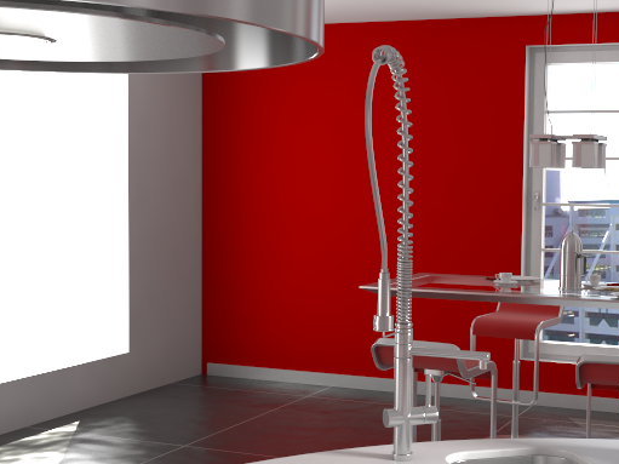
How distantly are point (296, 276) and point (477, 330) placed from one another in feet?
7.35

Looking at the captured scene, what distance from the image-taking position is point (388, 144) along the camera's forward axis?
24.7 feet

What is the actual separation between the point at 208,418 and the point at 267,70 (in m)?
2.62

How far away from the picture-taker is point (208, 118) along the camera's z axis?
26.8 feet

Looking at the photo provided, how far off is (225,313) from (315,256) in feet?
2.88

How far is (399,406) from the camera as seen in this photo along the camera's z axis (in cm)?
241

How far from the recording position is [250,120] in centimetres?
801

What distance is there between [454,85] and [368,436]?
98.4 inches

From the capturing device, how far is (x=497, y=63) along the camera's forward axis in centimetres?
713

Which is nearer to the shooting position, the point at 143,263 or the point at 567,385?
the point at 567,385

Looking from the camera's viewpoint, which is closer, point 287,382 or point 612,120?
point 612,120

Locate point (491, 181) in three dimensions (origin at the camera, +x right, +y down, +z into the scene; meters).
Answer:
(1.23, -0.34, 7.19)

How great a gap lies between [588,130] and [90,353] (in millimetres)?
3668

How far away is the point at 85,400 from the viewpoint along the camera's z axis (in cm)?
708

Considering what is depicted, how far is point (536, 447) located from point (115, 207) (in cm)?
532

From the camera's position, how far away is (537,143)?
4937mm

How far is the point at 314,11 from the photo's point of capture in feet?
3.41

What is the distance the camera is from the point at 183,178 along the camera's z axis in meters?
8.00

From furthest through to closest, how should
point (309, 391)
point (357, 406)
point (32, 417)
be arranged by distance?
point (309, 391) > point (357, 406) > point (32, 417)

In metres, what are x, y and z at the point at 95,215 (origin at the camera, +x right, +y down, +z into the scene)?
(-1.46, -0.11, 7.55)

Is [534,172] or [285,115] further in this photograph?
[285,115]

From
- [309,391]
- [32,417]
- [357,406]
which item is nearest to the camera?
[32,417]

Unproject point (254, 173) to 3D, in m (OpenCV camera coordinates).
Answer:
(-0.40, -0.43, 8.01)
